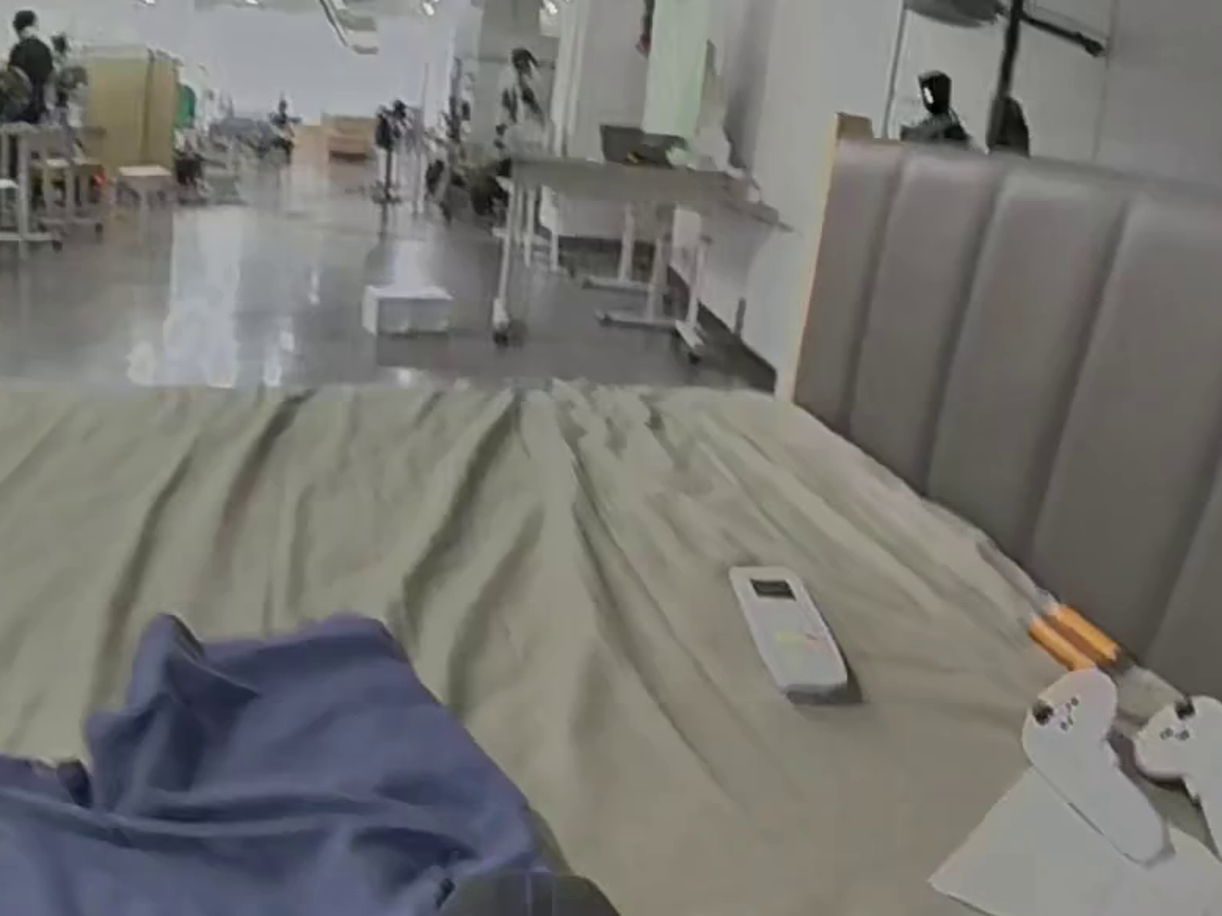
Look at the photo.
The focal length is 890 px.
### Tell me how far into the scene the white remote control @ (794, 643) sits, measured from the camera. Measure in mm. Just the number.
547

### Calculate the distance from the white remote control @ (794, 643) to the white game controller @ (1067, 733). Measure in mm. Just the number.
181

